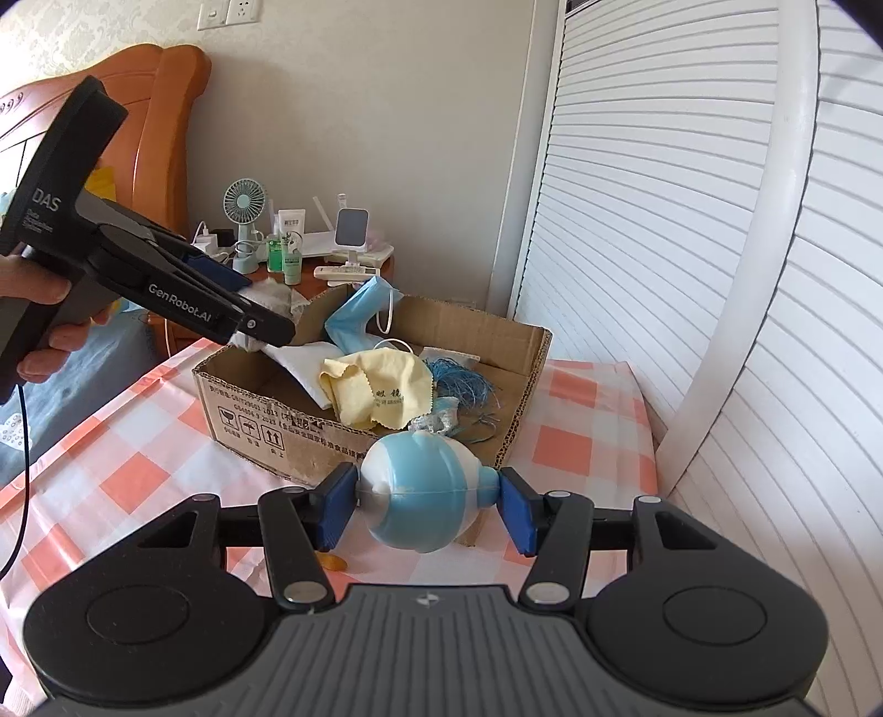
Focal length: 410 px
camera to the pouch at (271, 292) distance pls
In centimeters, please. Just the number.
25
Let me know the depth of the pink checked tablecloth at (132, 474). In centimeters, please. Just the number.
28
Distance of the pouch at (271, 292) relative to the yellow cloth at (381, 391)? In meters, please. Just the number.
0.15
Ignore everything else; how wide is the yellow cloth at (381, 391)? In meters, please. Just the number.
0.10
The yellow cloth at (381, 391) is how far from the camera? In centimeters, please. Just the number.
37
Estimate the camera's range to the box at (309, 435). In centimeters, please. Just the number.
27
